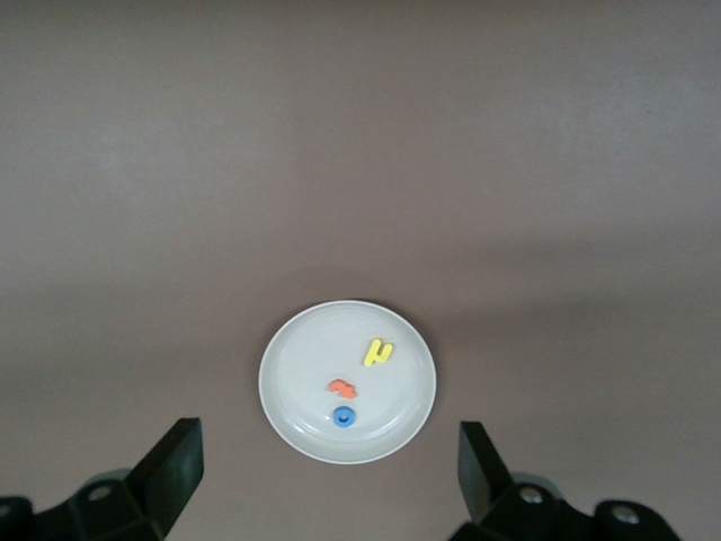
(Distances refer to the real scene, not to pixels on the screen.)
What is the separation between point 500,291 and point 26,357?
1.827 ft

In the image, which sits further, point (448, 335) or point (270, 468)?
point (270, 468)

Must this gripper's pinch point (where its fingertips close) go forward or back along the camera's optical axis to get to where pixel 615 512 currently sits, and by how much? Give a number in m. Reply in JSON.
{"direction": "back", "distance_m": 0.068}

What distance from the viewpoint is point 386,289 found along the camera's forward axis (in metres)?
0.493

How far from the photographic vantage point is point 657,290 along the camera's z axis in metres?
0.494

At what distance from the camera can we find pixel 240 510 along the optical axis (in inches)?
21.56

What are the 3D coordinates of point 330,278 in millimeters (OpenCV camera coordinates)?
(-37, 7, 491)

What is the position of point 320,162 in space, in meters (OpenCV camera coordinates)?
(-0.046, -0.117, 0.466)

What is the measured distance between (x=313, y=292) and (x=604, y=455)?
1.345 feet

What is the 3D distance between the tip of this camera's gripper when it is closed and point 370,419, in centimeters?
37.3

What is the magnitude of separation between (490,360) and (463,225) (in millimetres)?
161

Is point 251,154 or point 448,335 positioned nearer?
point 251,154

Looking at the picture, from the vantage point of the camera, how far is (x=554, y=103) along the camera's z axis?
1.493 ft

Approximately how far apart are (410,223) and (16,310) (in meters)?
0.461

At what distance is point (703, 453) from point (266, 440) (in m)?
0.537

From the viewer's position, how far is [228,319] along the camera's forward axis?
19.65 inches

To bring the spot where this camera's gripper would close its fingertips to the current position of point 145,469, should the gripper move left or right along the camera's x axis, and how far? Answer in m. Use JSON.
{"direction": "left", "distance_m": 0.047}

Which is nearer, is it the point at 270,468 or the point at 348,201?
the point at 348,201

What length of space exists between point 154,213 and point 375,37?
300 mm

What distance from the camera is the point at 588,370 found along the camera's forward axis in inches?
20.17

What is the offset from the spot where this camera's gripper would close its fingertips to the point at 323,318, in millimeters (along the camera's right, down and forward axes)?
(-34, -8, 330)

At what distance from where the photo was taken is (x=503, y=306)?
0.497 metres

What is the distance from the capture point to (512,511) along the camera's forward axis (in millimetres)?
99

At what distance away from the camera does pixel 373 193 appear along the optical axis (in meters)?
0.472

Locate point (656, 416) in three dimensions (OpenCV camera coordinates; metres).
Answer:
(0.355, 0.175, 0.524)
